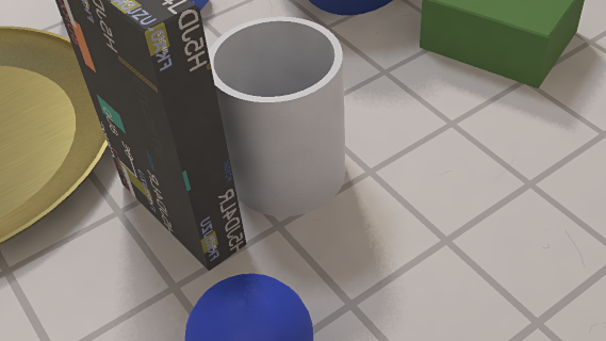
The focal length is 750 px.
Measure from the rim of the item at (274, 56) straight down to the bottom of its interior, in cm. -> 5.6
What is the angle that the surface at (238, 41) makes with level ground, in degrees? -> 90
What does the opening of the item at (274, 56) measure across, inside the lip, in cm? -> 4.3
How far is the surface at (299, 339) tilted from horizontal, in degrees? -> 63
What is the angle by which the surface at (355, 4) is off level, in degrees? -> 90
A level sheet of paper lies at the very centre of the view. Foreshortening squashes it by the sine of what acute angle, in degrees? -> 47
